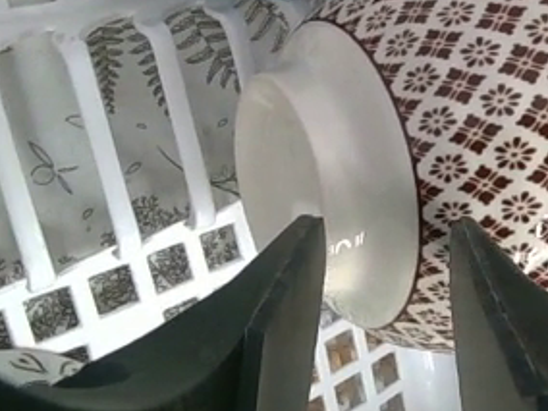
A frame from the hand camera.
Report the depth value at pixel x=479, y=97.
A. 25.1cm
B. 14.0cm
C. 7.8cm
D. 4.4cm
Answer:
B.
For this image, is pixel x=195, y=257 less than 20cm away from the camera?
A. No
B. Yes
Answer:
A.
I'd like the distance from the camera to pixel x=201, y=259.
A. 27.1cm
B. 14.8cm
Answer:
A.
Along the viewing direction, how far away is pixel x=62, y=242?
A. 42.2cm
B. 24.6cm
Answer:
B.
